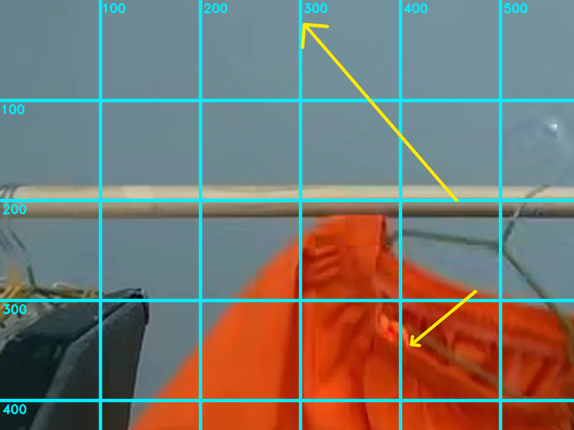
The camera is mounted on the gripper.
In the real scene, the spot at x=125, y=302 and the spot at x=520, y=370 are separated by 378 mm, point to point.
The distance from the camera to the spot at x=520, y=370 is 432 mm.
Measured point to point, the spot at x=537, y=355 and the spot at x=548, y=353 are 7 mm apart.
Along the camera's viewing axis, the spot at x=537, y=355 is 429 mm out.
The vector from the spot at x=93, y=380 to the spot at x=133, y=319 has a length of 20 mm.
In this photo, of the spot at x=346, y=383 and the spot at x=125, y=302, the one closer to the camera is the spot at x=125, y=302.
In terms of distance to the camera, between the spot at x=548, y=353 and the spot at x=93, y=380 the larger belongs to the spot at x=548, y=353.
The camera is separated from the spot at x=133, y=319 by 101 mm.
